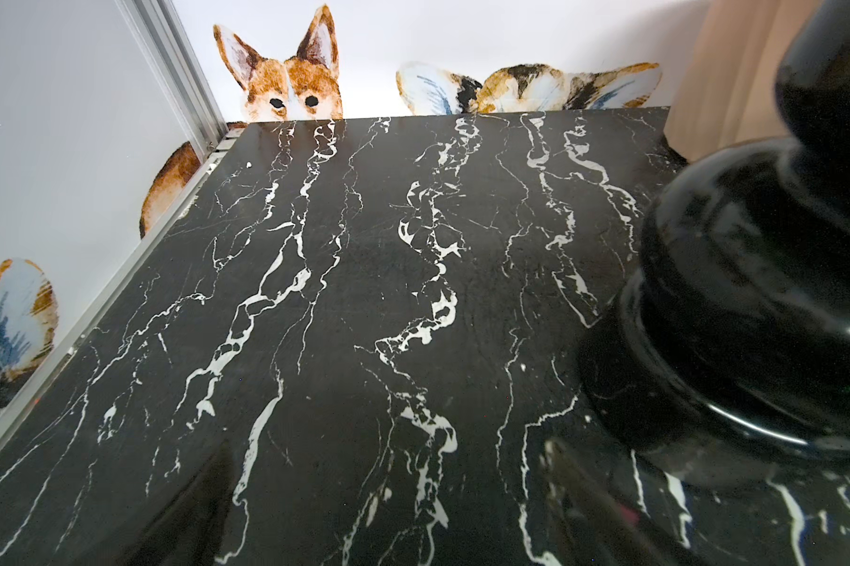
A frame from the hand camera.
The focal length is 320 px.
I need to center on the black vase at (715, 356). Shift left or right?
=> I'd say right.
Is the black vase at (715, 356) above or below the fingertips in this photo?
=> The black vase at (715, 356) appears above the fingertips in the photo.
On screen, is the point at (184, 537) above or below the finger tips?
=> The point at (184, 537) appears below the finger tips in the picture.
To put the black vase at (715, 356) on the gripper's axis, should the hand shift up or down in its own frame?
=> Move up.
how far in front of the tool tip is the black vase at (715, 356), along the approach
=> About 1.7 centimeters, forward only.
